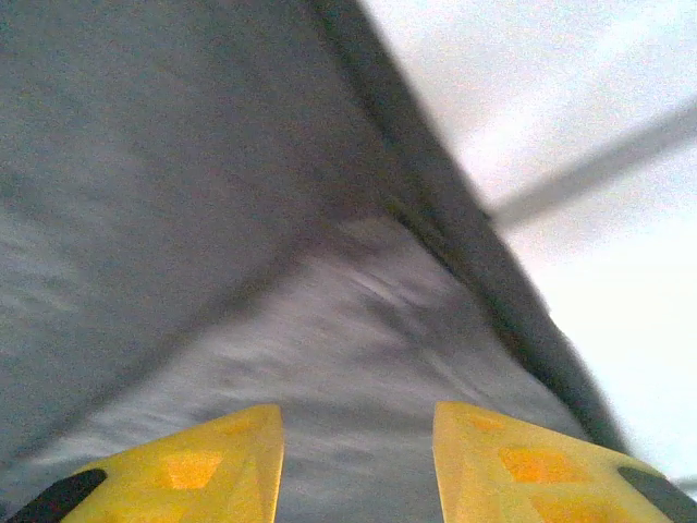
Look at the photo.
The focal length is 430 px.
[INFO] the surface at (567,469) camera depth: 65 millimetres
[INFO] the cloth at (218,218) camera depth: 150 millimetres
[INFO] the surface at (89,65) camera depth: 144 millimetres
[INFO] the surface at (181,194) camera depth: 151 millimetres
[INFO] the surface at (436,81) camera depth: 111 millimetres
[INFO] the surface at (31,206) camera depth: 180 millimetres
